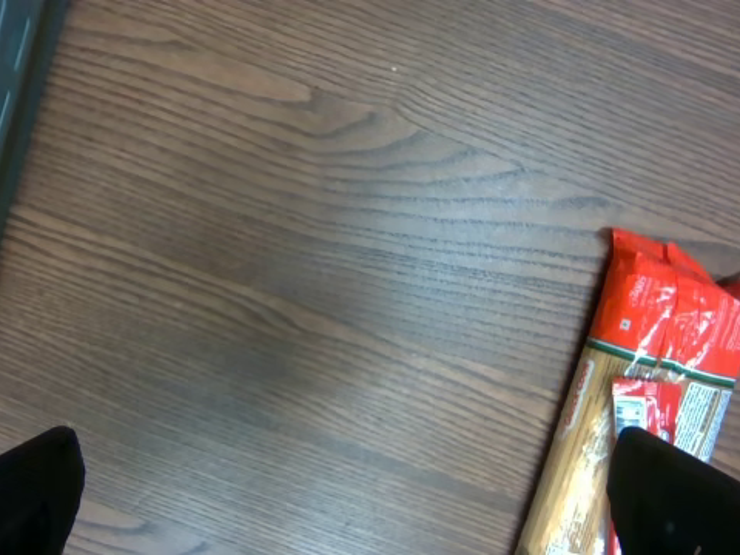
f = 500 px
Tell me the distance from the viewpoint to the spot at (447,73). Round it. Say it as you would aloud.
Twenty-nine centimetres

What's the z-distance of the packet @ (659,370) from the camera? Round it. Say it as you would aloud.
Twenty-eight centimetres

Along the viewing direction, how far away is the spot at (11,507)? Round it. Say it as you would aloud.
Seven centimetres

